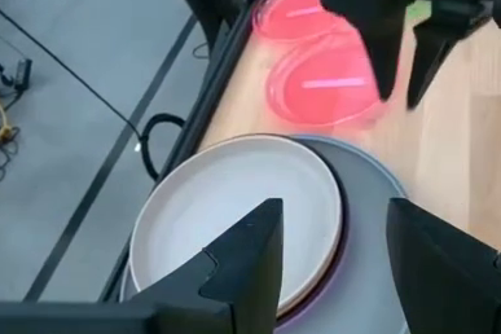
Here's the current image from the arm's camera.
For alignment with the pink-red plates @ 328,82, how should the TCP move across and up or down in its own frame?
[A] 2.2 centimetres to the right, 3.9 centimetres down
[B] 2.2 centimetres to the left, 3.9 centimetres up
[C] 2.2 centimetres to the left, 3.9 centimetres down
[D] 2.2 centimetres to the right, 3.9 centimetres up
A
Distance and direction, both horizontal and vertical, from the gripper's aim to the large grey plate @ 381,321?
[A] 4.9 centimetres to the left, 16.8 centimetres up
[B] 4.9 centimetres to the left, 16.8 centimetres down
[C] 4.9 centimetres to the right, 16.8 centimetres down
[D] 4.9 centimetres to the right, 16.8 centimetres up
C
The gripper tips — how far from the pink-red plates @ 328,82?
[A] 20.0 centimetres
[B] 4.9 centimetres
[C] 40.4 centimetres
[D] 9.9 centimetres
C
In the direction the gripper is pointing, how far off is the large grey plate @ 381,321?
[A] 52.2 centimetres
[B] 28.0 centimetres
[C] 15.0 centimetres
C
